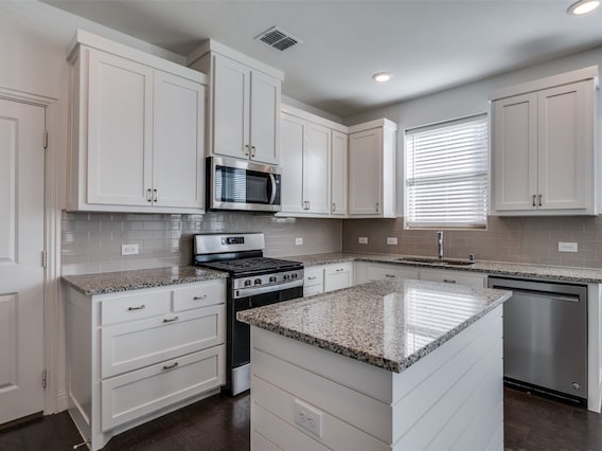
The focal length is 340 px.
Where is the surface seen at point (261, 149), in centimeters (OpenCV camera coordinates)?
(-36, -68, 307)

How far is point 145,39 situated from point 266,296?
226 cm

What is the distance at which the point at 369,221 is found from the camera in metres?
4.45

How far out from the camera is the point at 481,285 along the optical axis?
2919mm

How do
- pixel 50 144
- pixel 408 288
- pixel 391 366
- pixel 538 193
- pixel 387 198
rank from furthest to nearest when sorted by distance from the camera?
pixel 387 198 > pixel 538 193 > pixel 50 144 > pixel 408 288 > pixel 391 366

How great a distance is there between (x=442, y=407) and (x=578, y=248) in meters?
2.59

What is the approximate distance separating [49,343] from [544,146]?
3993 millimetres

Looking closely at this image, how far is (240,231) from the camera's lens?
134 inches

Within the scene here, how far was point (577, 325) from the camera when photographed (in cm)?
249

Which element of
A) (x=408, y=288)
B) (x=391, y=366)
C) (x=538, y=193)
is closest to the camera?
(x=391, y=366)

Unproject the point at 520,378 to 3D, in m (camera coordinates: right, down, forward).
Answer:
(1.70, 1.19, 2.73)

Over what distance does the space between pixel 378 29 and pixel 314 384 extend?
101 inches

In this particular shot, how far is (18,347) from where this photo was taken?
2.15 m

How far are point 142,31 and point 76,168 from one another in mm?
1210

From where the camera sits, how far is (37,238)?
221 cm

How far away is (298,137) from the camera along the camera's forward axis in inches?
143

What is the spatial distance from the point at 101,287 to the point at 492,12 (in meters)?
3.09

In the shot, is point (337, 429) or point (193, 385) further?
point (193, 385)

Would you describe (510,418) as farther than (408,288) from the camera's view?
Yes

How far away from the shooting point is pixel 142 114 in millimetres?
2355

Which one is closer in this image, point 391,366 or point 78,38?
point 391,366

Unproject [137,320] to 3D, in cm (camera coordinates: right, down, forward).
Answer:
(-100, 58, 207)

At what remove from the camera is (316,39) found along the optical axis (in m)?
2.75
